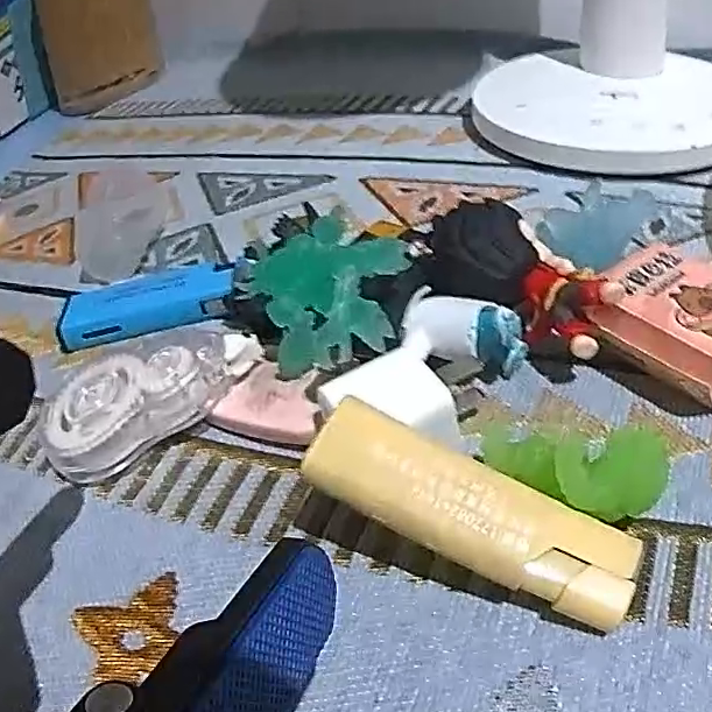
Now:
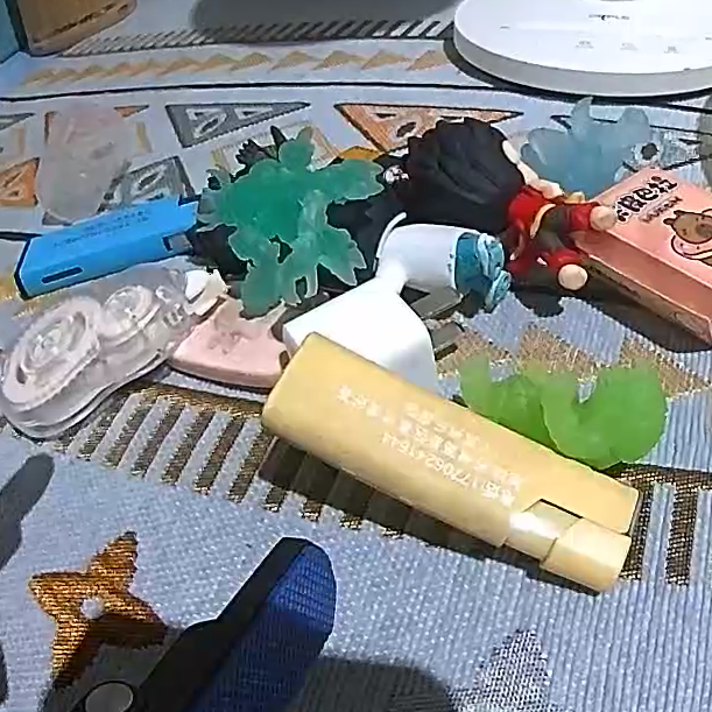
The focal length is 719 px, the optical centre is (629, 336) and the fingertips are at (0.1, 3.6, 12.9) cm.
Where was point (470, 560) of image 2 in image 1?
[487, 603]
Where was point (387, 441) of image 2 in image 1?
[414, 493]
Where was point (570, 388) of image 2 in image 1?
[581, 448]
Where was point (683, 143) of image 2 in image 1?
[689, 219]
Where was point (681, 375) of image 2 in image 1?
[683, 437]
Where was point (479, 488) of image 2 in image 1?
[497, 537]
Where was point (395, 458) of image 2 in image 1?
[421, 508]
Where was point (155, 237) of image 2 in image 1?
[192, 300]
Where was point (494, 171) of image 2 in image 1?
[512, 249]
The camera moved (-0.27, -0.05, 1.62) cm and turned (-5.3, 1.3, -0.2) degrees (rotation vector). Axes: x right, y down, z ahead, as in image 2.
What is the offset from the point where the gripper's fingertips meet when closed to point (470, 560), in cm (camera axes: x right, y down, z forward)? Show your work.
In image 1: (487, 603)
Lens distortion: too large to triangulate
Depth by eye ≈ 14.7 cm
Right of the camera ≈ -3.4 cm
Down from the camera ≈ 4.8 cm
Offset = (right, down, depth) - fingertips = (-3.4, 4.8, 14.7) - (0.1, 3.6, 12.9) = (-3.5, 1.2, 1.8) cm
Would the fingertips close on that exact spot? maybe
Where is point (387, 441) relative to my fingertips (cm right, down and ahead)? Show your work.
In image 1: (414, 493)
Lens distortion: too large to triangulate
Depth by eye ≈ 13.4 cm
Right of the camera ≈ -4.7 cm
Down from the camera ≈ 2.0 cm
Offset = (right, down, depth) - fingertips = (-4.7, 2.0, 13.4) - (0.1, 3.6, 12.9) = (-4.8, -1.6, 0.5) cm
Would the fingertips close on that exact spot? maybe
